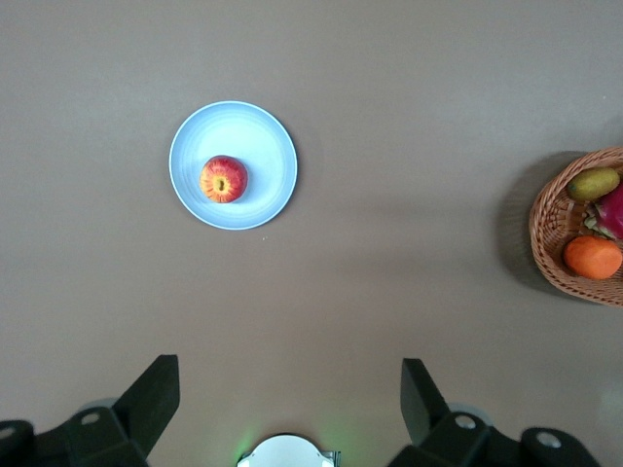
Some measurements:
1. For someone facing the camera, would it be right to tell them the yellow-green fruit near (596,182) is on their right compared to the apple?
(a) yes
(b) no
(b) no
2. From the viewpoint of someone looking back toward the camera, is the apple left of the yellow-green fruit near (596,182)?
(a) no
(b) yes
(a) no
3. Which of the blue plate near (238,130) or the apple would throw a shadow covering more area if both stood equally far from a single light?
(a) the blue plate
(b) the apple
(a) the blue plate
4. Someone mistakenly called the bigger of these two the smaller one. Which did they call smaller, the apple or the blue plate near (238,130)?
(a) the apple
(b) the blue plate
(b) the blue plate
